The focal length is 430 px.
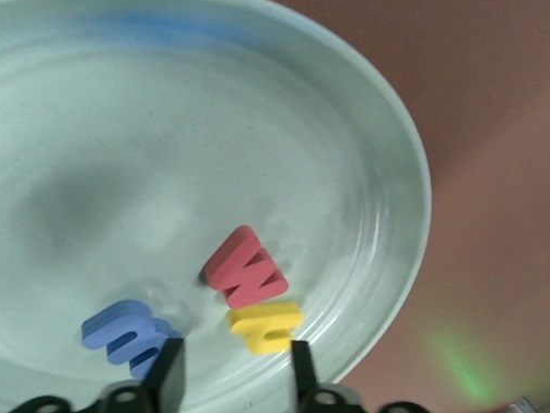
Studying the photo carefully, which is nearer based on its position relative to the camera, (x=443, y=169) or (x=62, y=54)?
(x=62, y=54)

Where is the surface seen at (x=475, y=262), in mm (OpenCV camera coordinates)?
(108, 30, 229)

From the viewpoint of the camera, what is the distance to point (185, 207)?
140 mm

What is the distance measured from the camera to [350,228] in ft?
0.548

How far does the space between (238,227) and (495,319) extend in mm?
211

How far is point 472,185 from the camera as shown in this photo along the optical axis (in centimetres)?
19.3

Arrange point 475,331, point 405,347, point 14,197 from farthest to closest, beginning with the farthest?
point 475,331 → point 405,347 → point 14,197

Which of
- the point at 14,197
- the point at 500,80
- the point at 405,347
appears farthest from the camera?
the point at 405,347

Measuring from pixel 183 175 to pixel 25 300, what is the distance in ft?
0.225

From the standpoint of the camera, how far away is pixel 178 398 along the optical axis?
145mm

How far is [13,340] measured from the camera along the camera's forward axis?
0.478ft

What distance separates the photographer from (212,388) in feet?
0.646

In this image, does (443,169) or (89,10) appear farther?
(443,169)

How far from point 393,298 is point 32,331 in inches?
5.44

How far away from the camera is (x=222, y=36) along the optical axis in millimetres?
106

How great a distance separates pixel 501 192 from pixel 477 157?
3.2cm

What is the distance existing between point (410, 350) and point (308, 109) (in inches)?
7.42

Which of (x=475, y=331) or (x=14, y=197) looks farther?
(x=475, y=331)

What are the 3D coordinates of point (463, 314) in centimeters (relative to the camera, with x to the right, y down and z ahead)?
(11.4, 6.6, 25.8)

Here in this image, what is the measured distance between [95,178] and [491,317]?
0.838 feet

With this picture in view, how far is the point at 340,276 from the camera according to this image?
181mm

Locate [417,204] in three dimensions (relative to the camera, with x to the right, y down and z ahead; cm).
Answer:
(4.9, -0.1, 14.8)

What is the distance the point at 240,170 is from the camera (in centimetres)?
14.0
